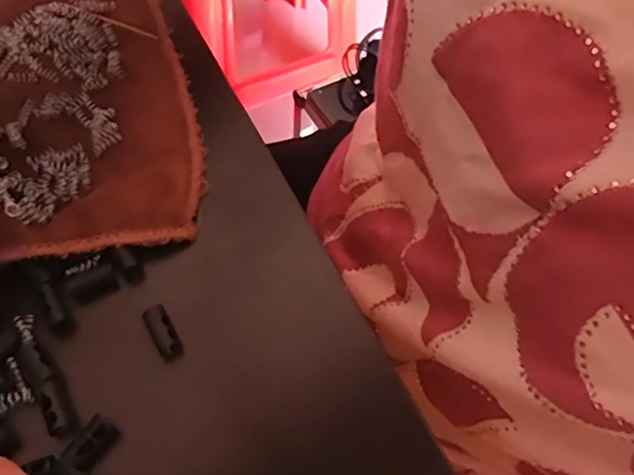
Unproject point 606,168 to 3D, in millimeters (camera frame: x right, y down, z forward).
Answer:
(83, -20, 168)

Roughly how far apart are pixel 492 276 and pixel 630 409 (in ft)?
0.21

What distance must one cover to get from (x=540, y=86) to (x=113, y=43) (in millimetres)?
214

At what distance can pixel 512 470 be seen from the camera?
0.876 ft

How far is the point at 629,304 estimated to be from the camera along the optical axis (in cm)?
16.8

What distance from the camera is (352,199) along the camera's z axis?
364 millimetres

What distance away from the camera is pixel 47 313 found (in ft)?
0.70

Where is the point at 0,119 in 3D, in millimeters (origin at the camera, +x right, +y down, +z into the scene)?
(-148, -55, 258)

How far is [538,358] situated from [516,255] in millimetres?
37

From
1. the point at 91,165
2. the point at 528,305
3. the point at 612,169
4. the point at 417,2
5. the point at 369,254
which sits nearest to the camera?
the point at 612,169

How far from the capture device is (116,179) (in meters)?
0.25

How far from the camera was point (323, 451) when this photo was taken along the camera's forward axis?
37.7 cm

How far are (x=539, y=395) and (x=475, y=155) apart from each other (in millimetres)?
87

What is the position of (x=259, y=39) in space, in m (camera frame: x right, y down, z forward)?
(-0.150, -0.517, 1.477)

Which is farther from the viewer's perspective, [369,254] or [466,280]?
[369,254]

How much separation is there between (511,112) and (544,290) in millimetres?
61

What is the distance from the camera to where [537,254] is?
195 mm

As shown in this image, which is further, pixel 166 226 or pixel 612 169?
pixel 166 226

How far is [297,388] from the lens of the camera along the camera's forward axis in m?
0.39

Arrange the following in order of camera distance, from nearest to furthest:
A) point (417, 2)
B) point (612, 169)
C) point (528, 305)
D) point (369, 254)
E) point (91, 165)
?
point (612, 169), point (528, 305), point (417, 2), point (91, 165), point (369, 254)

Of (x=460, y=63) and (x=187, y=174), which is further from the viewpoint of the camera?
(x=187, y=174)

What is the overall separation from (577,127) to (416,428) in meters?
0.26

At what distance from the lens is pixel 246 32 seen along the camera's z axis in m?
1.44
